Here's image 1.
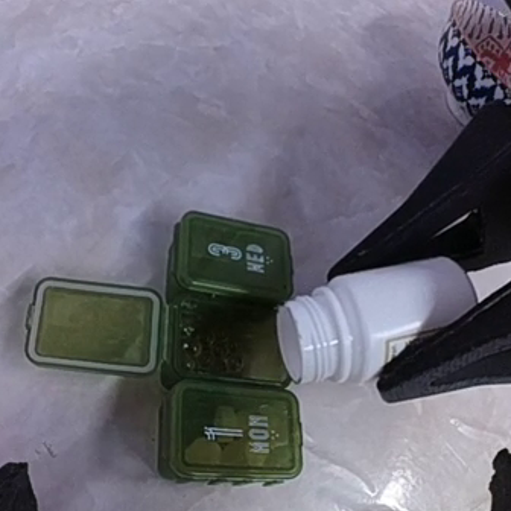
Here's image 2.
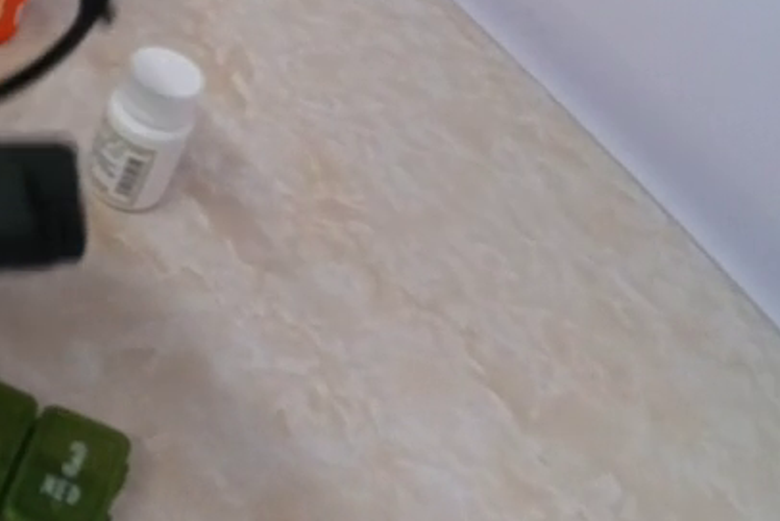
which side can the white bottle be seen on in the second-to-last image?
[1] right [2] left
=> [1] right
